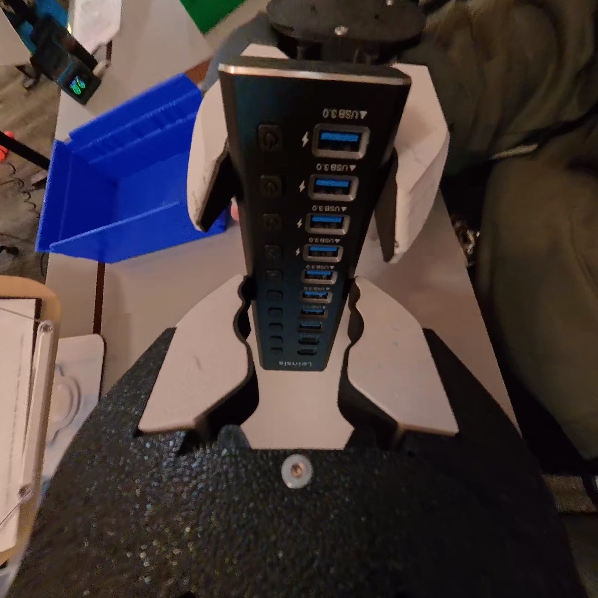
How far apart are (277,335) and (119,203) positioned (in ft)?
1.79

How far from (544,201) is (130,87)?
785 mm

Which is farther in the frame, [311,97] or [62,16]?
[62,16]

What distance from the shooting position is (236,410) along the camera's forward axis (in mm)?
70

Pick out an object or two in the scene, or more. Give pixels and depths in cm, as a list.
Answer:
- light table [162, 307]: 41.8 cm
- jacket [534, 162]: 27.8 cm
- blue bin [113, 194]: 51.4 cm
- long black USB hub [284, 168]: 8.2 cm

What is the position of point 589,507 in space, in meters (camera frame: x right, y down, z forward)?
(0.559, 0.401, 0.482)

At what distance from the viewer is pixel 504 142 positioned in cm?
26.1

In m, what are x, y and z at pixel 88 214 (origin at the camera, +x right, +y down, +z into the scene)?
(-0.389, -0.156, 0.463)

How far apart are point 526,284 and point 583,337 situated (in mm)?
57

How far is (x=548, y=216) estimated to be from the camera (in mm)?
239

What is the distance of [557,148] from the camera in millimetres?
270

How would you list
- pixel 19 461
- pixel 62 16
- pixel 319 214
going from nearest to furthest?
1. pixel 319 214
2. pixel 19 461
3. pixel 62 16

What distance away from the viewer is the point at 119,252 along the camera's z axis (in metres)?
0.43

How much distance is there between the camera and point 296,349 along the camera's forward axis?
153mm

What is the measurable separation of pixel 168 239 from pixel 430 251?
1.267ft

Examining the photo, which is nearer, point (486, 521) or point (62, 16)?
point (486, 521)

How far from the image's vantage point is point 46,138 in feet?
6.95

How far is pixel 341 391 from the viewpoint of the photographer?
7.5cm
